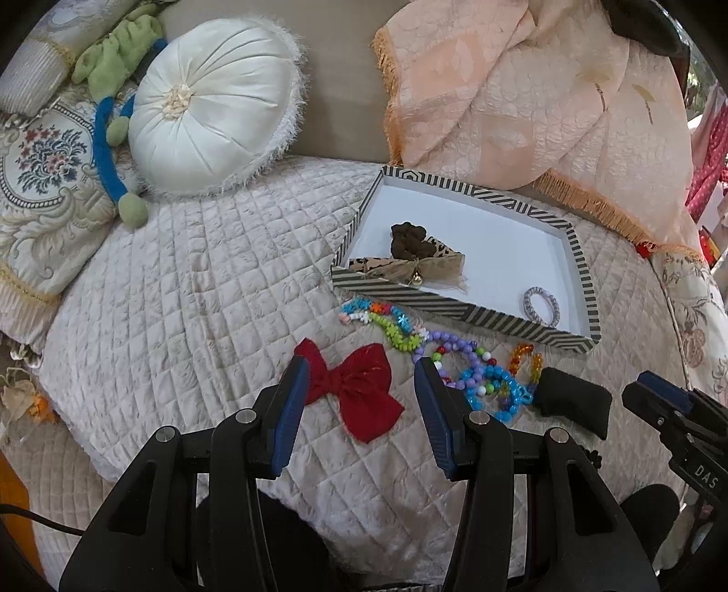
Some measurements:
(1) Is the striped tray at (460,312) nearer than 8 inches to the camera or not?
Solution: No
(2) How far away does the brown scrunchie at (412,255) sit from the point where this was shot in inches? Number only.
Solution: 12.5
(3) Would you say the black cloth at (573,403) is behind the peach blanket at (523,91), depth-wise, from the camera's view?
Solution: No
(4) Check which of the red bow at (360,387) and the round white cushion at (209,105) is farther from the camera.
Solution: round white cushion
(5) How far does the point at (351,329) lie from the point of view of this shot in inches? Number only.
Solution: 11.2
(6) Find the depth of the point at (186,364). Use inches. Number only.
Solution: 9.9
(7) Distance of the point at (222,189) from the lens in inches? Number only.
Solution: 16.2
